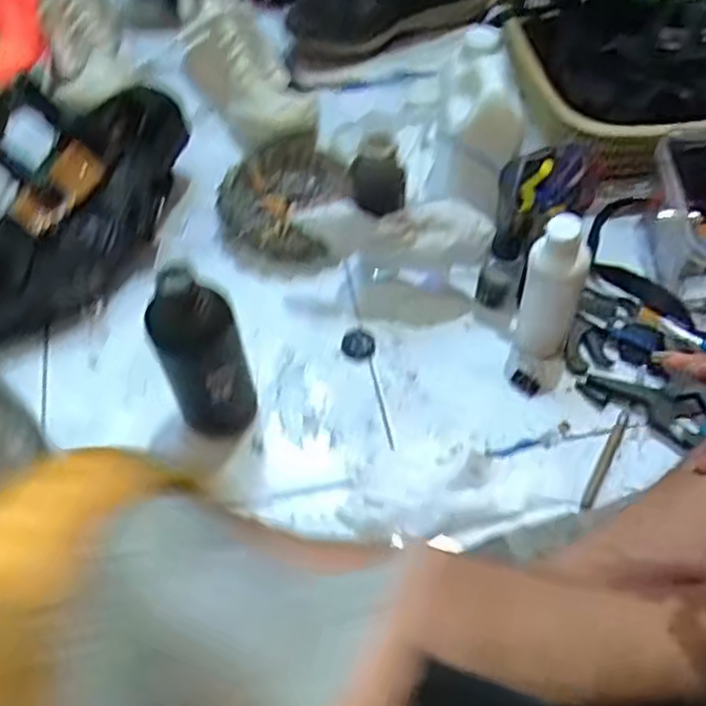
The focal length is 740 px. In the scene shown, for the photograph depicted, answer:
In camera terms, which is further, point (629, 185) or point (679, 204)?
point (629, 185)

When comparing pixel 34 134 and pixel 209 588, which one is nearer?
pixel 209 588

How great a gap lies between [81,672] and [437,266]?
0.594 metres

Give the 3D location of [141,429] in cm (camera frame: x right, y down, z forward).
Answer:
(-18.8, 6.8, 65.6)

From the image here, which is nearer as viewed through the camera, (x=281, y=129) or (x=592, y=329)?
(x=592, y=329)

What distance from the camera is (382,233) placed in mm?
676

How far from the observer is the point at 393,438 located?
0.649m

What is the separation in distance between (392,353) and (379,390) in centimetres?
4.1

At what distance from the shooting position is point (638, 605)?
0.464 m

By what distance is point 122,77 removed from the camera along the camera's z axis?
850 millimetres

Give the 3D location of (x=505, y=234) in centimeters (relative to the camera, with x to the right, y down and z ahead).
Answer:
(14.0, -10.9, 67.4)

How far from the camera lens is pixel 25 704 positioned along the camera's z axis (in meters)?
0.149

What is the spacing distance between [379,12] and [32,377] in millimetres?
559

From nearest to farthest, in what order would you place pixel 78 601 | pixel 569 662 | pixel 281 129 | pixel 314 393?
pixel 78 601 < pixel 569 662 < pixel 314 393 < pixel 281 129

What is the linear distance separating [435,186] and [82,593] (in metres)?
0.689

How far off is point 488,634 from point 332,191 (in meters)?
0.504

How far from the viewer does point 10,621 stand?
0.495ft

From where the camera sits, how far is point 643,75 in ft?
2.619

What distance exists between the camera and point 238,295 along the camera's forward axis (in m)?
0.728

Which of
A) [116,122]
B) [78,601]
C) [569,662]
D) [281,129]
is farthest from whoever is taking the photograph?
[281,129]

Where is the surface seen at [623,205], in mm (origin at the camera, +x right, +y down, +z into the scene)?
(289, -158, 783)

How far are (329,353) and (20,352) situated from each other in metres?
0.287

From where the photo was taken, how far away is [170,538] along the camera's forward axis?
17.3 cm
